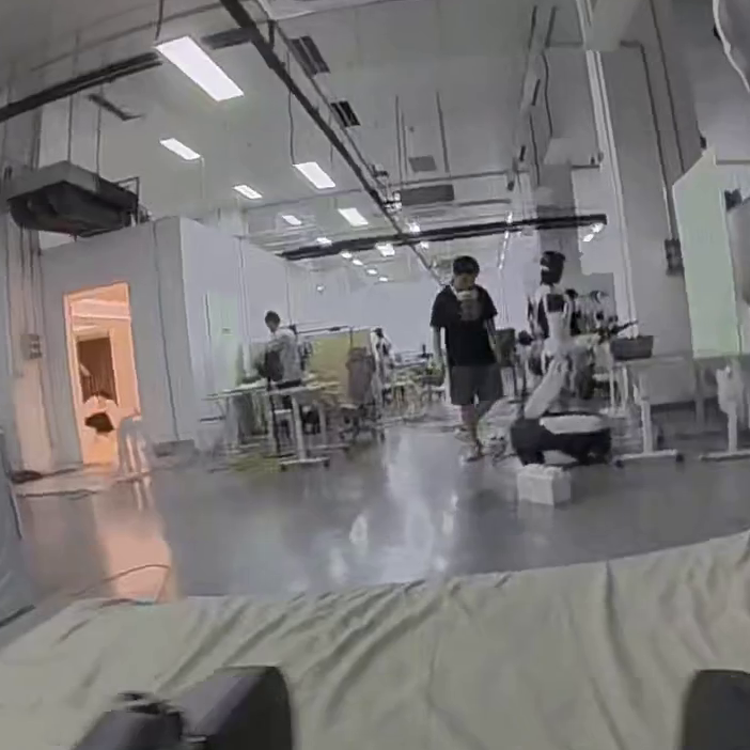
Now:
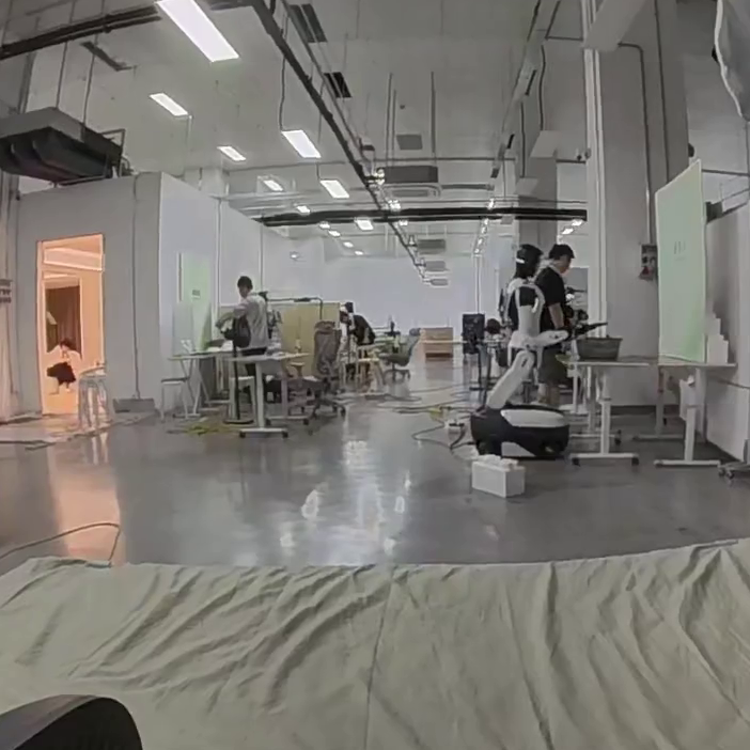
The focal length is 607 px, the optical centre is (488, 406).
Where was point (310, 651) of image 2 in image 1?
[364, 670]
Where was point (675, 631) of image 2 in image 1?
[740, 618]
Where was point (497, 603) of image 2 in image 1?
[553, 606]
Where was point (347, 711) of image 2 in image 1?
[407, 728]
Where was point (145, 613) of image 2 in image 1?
[193, 645]
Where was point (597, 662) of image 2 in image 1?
[664, 657]
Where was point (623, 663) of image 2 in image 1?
[690, 656]
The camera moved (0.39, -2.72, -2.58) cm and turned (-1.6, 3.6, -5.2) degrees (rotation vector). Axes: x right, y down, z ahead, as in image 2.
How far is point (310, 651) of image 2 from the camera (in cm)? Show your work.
Same point in image 1: (364, 670)
Lens distortion: too large to triangulate
Depth by eye ~ 81.1 cm
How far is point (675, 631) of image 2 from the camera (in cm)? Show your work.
Same point in image 1: (740, 618)
Lens distortion: too large to triangulate
Depth by eye ~ 85.1 cm
